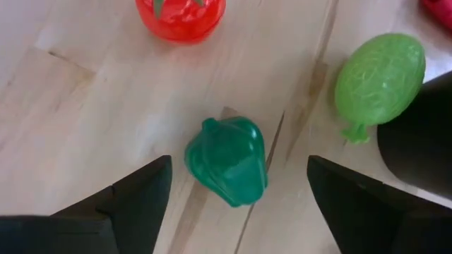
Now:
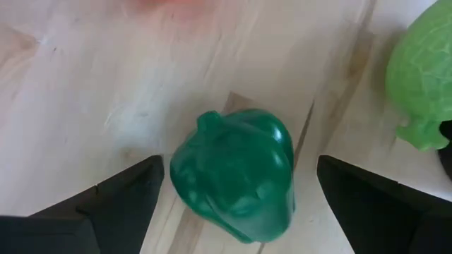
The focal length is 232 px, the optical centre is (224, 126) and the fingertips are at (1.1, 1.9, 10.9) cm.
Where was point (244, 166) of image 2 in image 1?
[231, 150]
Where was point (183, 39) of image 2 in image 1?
[192, 69]
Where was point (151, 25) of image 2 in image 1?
[170, 60]
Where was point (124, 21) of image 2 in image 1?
[152, 58]
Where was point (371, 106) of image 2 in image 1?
[326, 115]
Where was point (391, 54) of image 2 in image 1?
[337, 79]
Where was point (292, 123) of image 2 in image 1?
[267, 127]
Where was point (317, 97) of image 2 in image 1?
[286, 109]
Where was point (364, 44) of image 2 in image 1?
[320, 72]
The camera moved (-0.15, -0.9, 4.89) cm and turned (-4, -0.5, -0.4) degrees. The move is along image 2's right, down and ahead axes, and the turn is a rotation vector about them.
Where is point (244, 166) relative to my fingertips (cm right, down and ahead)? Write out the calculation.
Same point in image 1: (231, 150)
Lens distortion: small
Corrected for the turn = (231, 150) rotated by (4, 0.5, 0.4) degrees = (233, 134)
Disparity in y = 134 - 166 = -32 px
Pixels from centre = 134 - 126 = 8 px
Depth = (focal length * move down - pixels from centre * move ahead) / disparity = (232 * (-0.9) - 8 * 4.89) / (-32) = (-208.8 - 39.12) / (-32) = -247.92 / (-32) = 7.7 cm
Right of the camera = (x - centre x) * depth / focal length = (244 - 224) * 7.7 / 232 = 0.7 cm
Down from the camera = (y - centre y) * depth / focal length = (166 - 126) * 7.7 / 232 = 1.3 cm
Offset = (right, down, depth) - fingertips = (0.7, 1.3, 7.7) - (1.1, 1.9, 10.9) = (-0.4, -0.6, -3.2) cm
Between the fingers? maybe
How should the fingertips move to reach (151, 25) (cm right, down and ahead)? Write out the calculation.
Same point in image 1: (170, 60)
Lens distortion: small
Corrected for the turn = (170, 60) rotated by (4, 0.5, 0.4) degrees = (171, 42)
Disparity in x = 171 - 151 = 20 px
Pixels from centre = 171 - 224 = -53 px
Depth = (focal length * move right - pixels from centre * move ahead) / disparity = (232 * (-0.15) - (-53) * 4.89) / 20 = (-34.8 - (-259.17)) / 20 = 224.37 / 20 = 11.2 cm
Right of the camera = (x - centre x) * depth / focal length = (151 - 224) * 11.2 / 232 = -3.5 cm
Down from the camera = (y - centre y) * depth / focal length = (25 - 126) * 11.2 / 232 = -4.9 cm
Offset = (right, down, depth) - fingertips = (-3.5, -4.9, 11.2) - (1.1, 1.9, 10.9) = (-4.6, -6.8, 0.3) cm
Between the fingers? no
